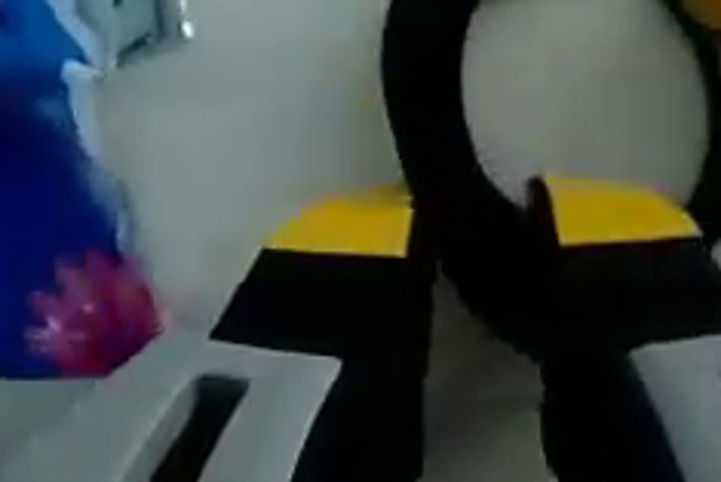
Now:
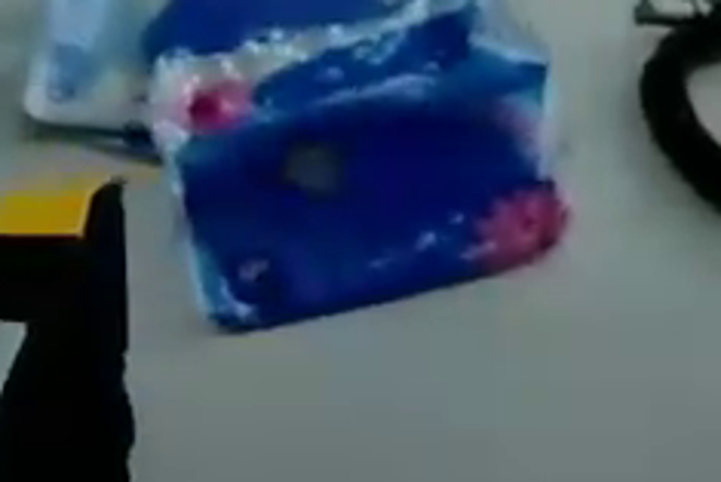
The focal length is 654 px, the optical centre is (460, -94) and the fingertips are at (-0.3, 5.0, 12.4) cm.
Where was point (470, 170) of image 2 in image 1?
[17, 202]
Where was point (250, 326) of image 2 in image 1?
out of view
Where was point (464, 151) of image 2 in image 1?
[4, 169]
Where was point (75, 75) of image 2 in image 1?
out of view
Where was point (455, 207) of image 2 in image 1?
[3, 262]
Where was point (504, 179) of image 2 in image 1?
[70, 228]
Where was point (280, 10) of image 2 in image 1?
out of view
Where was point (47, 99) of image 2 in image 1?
out of view
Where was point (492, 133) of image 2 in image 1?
[41, 145]
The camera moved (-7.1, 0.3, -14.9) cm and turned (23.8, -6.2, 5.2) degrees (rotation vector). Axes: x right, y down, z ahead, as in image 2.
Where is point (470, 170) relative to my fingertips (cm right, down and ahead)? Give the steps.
Same point in image 1: (17, 202)
Lens distortion: too large to triangulate
Depth ≈ 21.3 cm
Right of the camera ≈ 0.4 cm
Down from the camera ≈ 9.1 cm
Offset = (right, down, depth) − fingertips = (0.4, 9.1, 21.3) − (-0.3, 5.0, 12.4) = (0.7, 4.1, 8.9) cm
Between the fingers? no
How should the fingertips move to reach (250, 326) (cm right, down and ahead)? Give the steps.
Same point in image 1: out of view, so can't triangulate
Depth ≈ 17.2 cm
Right of the camera ≈ -6.8 cm
Down from the camera ≈ 13.6 cm
Offset = (right, down, depth) − fingertips = (-6.8, 13.6, 17.2) − (-0.3, 5.0, 12.4) = (-6.5, 8.6, 4.8) cm
Between the fingers? no
